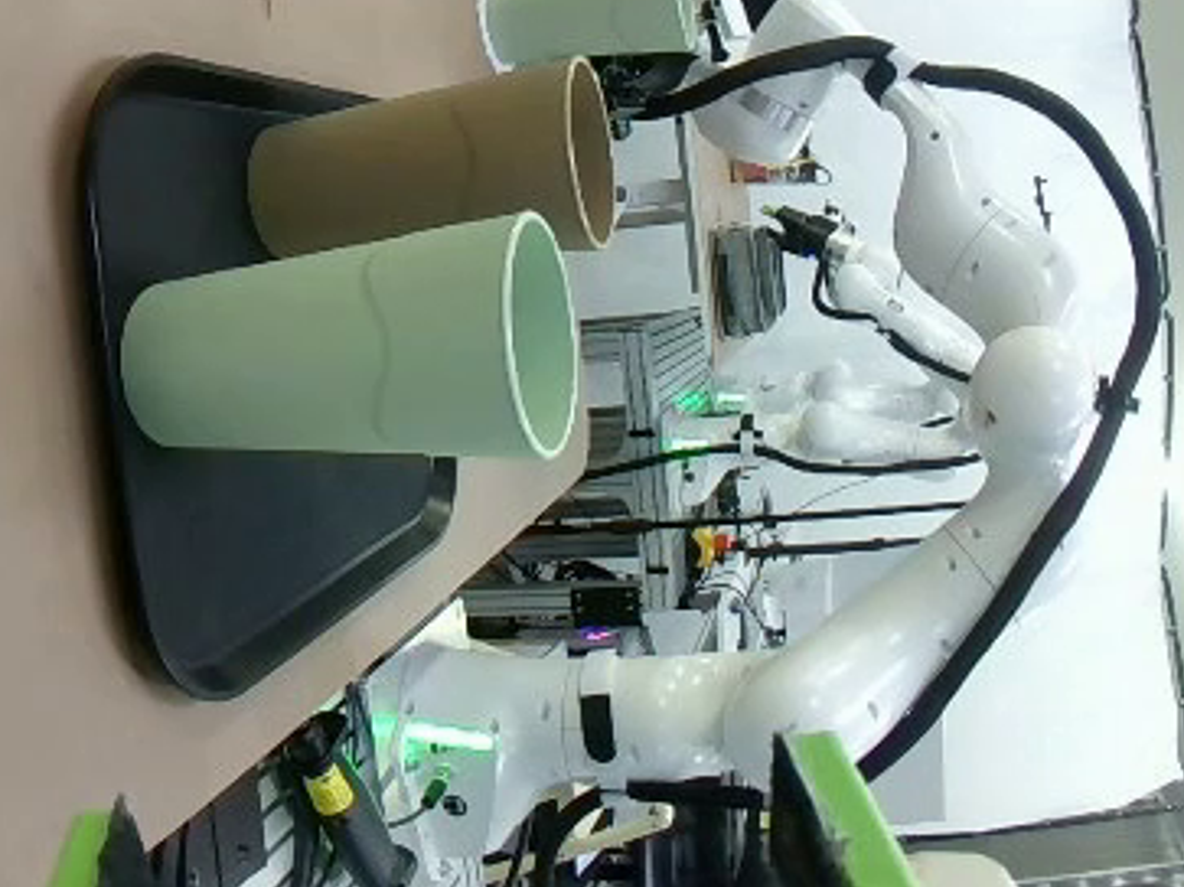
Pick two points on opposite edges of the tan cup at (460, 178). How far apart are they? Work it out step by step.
Actual size ≈ 16.8 cm
Edges: (256, 220), (608, 149)
Size in the image = √((608 − 256)² + (220 − 149)²) = 359 px
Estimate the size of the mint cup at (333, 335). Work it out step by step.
Actual size ≈ 17.3 cm
Edges: (122, 335), (575, 335)
Size in the image = 575 − 122 = 453 px
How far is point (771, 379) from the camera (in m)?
2.93
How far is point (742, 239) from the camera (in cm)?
256.3
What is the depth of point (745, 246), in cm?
255.7
